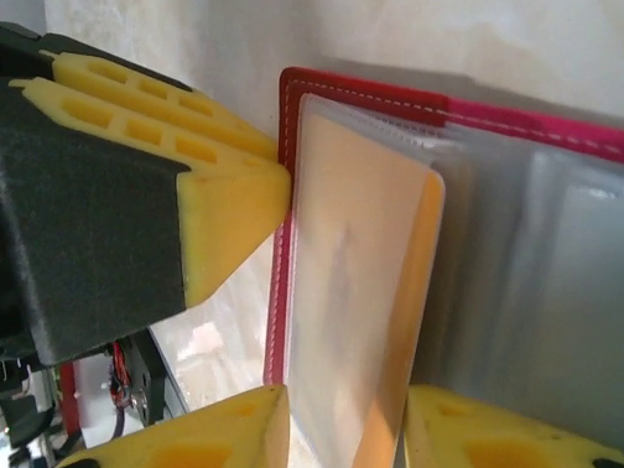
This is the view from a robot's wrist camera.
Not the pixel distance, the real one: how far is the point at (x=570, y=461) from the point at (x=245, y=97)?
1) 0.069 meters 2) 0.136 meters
2

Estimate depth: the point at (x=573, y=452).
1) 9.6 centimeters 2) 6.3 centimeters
2

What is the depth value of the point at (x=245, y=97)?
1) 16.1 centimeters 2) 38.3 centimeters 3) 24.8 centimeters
1

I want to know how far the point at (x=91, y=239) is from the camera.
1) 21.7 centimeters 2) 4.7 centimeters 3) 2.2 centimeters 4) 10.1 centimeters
4

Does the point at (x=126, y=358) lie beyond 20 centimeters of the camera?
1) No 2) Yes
2

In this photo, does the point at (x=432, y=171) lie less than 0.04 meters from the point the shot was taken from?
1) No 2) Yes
1

